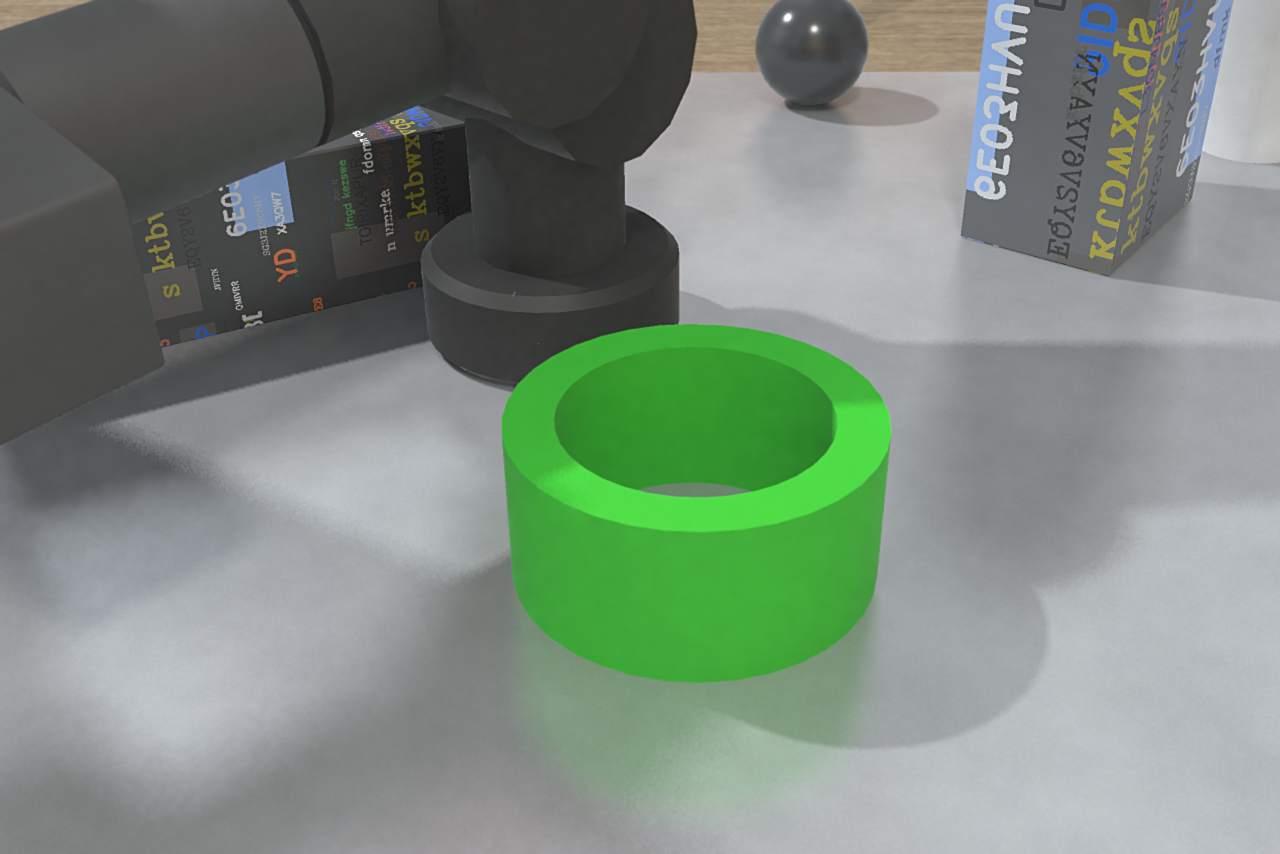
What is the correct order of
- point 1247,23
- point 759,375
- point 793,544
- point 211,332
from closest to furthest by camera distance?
point 793,544
point 759,375
point 211,332
point 1247,23

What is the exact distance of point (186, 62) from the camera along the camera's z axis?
13.43 inches

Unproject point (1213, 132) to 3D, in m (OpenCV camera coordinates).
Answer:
(0.265, -0.136, 0.654)

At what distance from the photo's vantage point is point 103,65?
13.03 inches

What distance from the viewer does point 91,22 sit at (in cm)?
33.6

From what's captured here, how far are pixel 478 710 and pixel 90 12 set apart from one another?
7.63 inches

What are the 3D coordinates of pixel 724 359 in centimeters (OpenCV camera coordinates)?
(2.5, -2.0, 41.4)

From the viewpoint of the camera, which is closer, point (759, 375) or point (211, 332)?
point (759, 375)

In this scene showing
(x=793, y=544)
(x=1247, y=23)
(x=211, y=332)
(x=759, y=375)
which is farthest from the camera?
(x=1247, y=23)

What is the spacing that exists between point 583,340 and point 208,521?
0.442 feet

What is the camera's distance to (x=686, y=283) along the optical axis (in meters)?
0.554

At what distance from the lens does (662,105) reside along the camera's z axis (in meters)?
0.465

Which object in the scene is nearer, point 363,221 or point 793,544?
point 793,544

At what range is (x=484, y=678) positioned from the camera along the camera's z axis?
365 millimetres

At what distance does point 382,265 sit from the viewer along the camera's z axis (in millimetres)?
541

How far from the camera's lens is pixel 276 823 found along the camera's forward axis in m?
0.325

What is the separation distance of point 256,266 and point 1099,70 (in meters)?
0.317

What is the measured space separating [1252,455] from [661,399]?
0.190 m

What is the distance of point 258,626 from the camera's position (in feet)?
1.258

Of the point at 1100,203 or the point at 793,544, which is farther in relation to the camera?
the point at 1100,203

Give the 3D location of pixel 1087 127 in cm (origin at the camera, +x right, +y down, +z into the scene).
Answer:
(16.8, -11.3, 53.3)

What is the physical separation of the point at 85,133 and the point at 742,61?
11.081 feet

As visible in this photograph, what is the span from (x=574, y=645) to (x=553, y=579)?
20 mm
